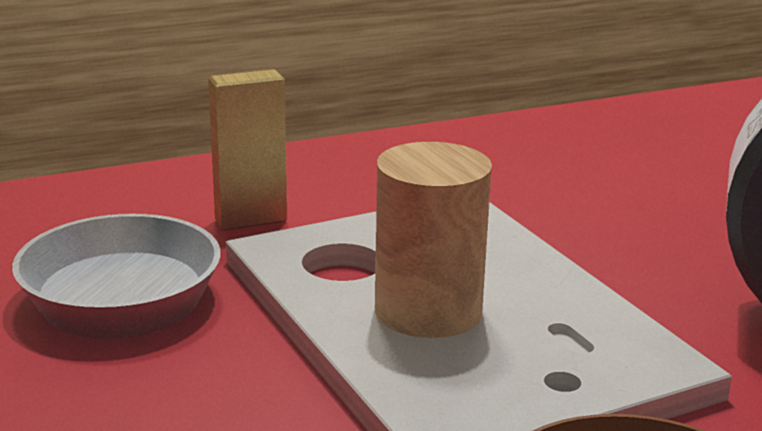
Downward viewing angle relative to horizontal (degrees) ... 25
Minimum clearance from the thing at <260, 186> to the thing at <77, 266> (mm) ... 23
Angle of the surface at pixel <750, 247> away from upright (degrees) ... 0
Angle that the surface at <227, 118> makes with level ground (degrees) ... 90
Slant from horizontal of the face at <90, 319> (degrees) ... 65
